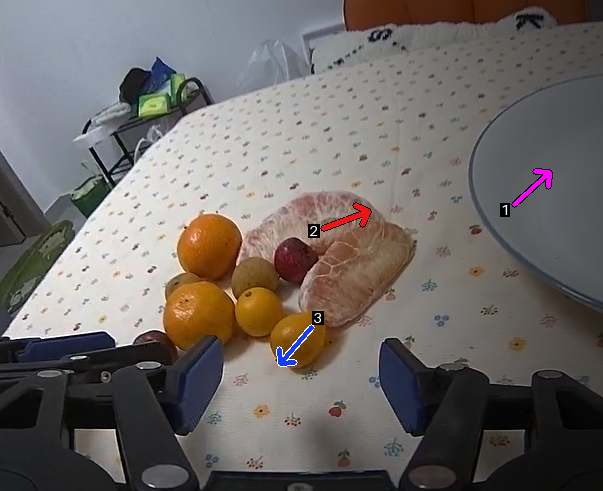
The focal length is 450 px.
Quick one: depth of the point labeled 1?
approximately 23.7 centimetres
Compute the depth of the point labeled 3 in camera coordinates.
approximately 21.6 centimetres
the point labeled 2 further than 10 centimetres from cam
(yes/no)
yes
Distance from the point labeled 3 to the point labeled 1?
approximately 18.6 centimetres
